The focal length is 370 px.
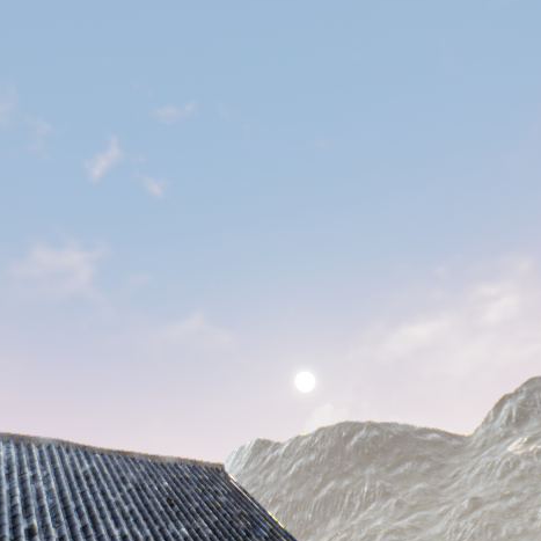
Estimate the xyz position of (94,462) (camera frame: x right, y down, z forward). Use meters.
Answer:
(-3.60, 3.91, 7.40)

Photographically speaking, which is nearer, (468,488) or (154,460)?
(154,460)

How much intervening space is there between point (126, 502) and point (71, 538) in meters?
1.50

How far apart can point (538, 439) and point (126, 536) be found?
9035cm

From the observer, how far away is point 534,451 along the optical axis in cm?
6702

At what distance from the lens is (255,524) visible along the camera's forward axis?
7626 mm

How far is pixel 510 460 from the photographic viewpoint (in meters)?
67.8

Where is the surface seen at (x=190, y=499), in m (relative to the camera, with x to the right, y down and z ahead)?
(-1.68, 4.75, 7.61)

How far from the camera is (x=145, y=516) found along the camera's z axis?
634 centimetres

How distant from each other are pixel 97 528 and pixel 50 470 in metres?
1.68

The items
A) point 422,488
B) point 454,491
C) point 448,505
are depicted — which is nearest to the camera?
point 448,505

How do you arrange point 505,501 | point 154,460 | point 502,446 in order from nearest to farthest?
point 154,460, point 505,501, point 502,446

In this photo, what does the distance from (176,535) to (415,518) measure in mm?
72430

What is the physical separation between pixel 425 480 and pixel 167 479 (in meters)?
87.0

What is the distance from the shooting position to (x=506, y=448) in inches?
2989

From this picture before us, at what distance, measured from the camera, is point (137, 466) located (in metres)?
8.16

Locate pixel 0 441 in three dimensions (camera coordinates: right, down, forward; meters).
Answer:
(-5.05, 3.20, 6.74)

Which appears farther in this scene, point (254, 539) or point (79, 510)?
point (254, 539)

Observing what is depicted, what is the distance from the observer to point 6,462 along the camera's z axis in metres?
6.27

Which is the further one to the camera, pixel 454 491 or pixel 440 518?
pixel 454 491

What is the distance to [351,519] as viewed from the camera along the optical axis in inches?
2946

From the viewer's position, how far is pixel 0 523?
4.82 metres

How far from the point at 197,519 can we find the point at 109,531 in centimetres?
192
